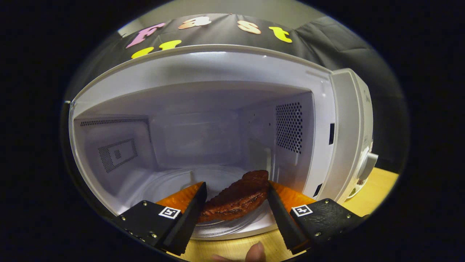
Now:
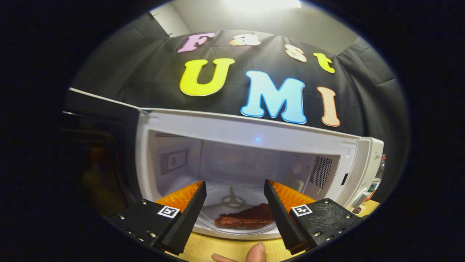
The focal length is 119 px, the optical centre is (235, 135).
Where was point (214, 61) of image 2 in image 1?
[160, 45]
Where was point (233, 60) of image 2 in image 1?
[180, 41]
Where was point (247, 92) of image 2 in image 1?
hidden
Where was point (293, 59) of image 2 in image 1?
[246, 32]
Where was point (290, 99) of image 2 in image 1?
hidden
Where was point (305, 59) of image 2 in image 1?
[259, 32]
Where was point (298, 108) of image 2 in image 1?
hidden
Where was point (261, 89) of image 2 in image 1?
hidden
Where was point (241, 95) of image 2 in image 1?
hidden
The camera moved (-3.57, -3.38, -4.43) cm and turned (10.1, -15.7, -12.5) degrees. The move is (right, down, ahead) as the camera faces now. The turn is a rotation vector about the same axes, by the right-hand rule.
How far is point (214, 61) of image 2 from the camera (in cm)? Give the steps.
Match in image 1: (160, 45)
Lens distortion: too large to triangulate
Depth ≈ 58.9 cm
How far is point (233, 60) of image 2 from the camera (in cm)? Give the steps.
Match in image 1: (180, 41)
Lens distortion: too large to triangulate
Depth ≈ 58.7 cm
